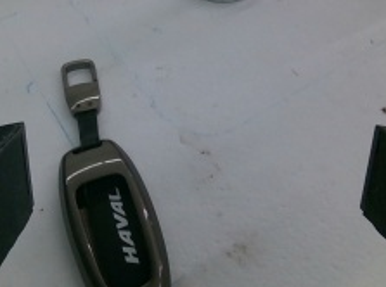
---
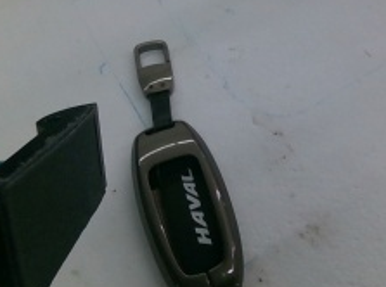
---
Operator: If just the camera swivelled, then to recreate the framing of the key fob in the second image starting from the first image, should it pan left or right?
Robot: left
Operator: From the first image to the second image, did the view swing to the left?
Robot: yes
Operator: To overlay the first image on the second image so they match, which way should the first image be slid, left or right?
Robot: right
